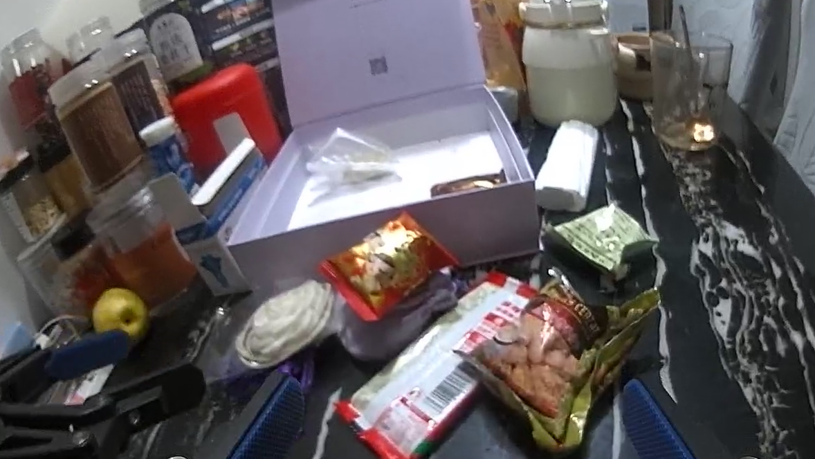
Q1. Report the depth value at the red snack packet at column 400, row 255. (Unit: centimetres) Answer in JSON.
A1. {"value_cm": 23.1}

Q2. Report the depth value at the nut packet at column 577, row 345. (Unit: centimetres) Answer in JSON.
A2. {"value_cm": 18.4}

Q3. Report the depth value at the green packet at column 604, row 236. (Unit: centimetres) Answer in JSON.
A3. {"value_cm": 27.1}

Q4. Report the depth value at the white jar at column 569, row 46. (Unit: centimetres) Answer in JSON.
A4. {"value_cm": 36.8}

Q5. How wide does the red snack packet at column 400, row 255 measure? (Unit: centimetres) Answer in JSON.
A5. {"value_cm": 3.9}

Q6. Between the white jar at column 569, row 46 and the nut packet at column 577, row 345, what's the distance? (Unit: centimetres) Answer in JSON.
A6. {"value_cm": 30.8}

